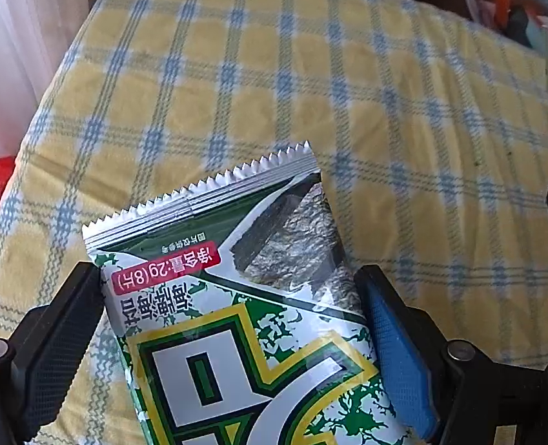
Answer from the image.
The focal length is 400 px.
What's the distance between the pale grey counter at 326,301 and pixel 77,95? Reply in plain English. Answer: The camera can't see the pale grey counter from here.
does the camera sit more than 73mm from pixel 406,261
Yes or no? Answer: yes
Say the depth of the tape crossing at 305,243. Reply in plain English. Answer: I don't see a tape crossing.
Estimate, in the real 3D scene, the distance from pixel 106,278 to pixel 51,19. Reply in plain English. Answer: Between pixel 106,278 and pixel 51,19, the distance is 184mm.
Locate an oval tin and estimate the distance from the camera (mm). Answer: I don't see any oval tin in this image.
